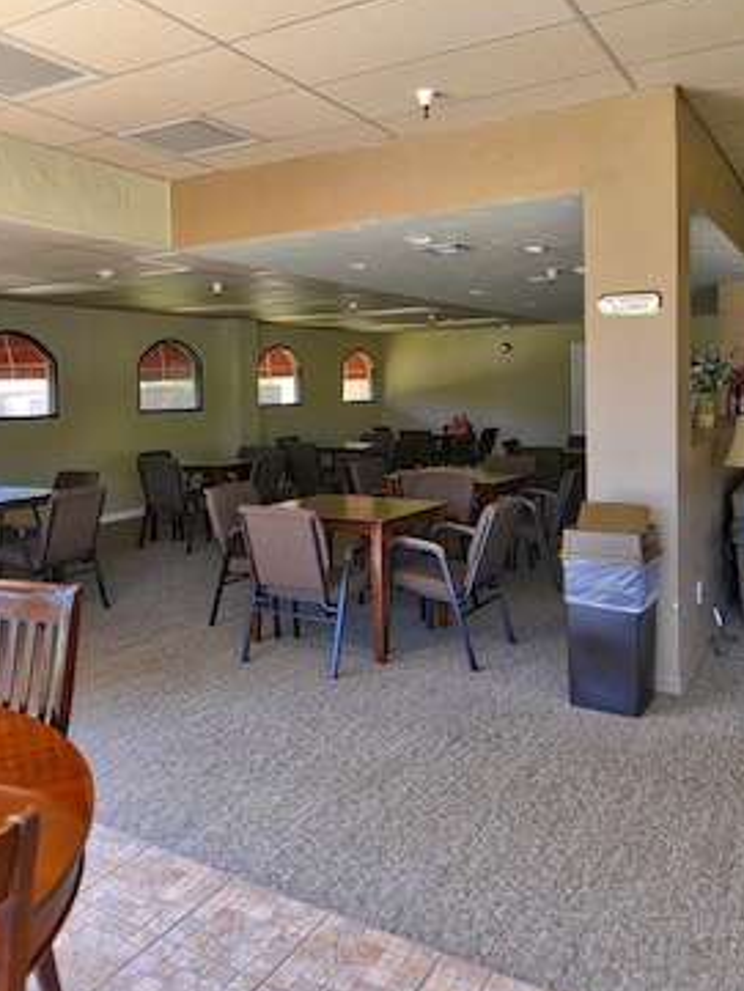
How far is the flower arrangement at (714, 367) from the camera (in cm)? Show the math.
Opposite edges: (710, 344), (710, 394)
Physical size ≈ 28.3 cm
Apparent size = 394 − 344 = 50 px
Focal length ≈ 820 px
Distance = focal length × physical size ÷ apparent size = 820 × 28.3 ÷ 50 = 464.1 cm
